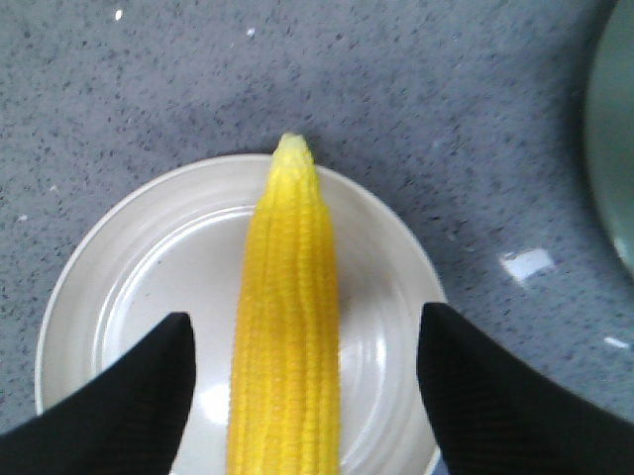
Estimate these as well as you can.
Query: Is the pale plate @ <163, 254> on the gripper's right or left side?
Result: left
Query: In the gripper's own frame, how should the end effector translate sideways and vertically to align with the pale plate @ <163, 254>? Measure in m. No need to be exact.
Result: left 0.07 m and down 0.04 m
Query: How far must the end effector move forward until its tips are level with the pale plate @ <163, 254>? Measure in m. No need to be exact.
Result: 0.13 m
